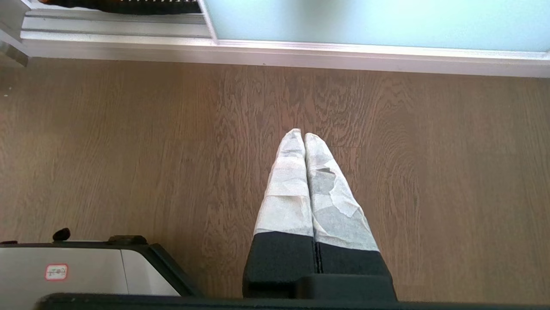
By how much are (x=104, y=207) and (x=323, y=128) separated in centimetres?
58.7

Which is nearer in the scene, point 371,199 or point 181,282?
point 181,282

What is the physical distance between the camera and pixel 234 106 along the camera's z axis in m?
0.74

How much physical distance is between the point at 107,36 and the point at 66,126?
0.850 feet

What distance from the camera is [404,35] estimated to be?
2.103 feet

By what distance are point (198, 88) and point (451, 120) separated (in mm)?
687

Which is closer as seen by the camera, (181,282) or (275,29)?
(181,282)

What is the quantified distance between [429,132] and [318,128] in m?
0.29

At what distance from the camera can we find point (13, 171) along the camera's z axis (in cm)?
70.3

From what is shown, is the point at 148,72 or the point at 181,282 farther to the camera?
the point at 148,72

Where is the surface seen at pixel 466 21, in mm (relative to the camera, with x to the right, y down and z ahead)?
(413, -292, 592)

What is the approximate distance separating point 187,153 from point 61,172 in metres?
0.33

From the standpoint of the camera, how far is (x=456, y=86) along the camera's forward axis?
0.75 meters

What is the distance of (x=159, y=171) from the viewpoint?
0.70 meters

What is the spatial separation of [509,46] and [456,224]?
45.3 centimetres

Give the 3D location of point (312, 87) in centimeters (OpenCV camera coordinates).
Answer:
(9.9, -18.9, 75.4)

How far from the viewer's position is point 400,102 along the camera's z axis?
744mm

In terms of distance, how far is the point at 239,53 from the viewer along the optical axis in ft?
2.40

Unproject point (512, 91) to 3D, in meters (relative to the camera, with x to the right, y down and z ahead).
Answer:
(0.648, -0.179, 0.751)

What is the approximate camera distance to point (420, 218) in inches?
26.91

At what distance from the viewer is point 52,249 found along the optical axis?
1.360 ft
